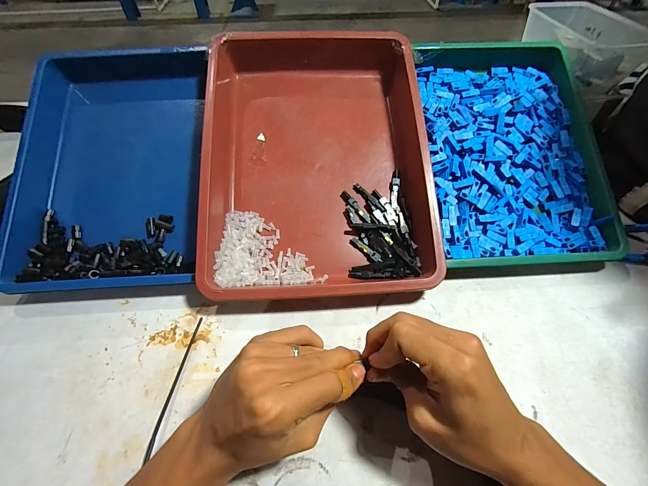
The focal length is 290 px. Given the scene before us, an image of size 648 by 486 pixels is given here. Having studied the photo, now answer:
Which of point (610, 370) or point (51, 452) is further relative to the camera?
point (610, 370)

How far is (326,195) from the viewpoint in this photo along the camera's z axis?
388 mm

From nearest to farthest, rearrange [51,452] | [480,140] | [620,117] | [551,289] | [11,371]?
[51,452] < [11,371] < [551,289] < [480,140] < [620,117]

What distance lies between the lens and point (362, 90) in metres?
0.43

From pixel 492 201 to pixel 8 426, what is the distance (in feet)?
1.82

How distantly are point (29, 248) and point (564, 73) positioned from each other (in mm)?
724

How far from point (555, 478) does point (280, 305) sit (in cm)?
26.1

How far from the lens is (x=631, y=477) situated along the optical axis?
0.24 meters

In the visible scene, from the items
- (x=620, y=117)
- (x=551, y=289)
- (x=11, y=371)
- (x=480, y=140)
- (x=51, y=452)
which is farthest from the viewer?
(x=620, y=117)

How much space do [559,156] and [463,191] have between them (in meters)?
0.15

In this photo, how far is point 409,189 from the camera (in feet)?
1.23

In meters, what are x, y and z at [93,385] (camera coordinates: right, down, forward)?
(-0.223, 0.138, 0.284)

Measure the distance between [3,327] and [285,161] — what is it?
1.216ft

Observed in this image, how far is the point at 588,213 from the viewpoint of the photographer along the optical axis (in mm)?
366

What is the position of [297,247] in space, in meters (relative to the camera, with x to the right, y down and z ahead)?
(-0.034, 0.005, 0.367)

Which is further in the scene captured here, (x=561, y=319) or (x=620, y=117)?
(x=620, y=117)

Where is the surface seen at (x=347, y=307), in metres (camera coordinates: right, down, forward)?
(0.028, 0.075, 0.343)

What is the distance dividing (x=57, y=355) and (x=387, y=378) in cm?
33.0

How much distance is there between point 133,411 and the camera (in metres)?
0.27

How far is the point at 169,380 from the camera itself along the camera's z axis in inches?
11.31

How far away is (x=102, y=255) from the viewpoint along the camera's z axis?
14.02 inches

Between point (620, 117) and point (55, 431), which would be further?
point (620, 117)

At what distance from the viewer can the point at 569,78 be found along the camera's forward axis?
1.310 ft
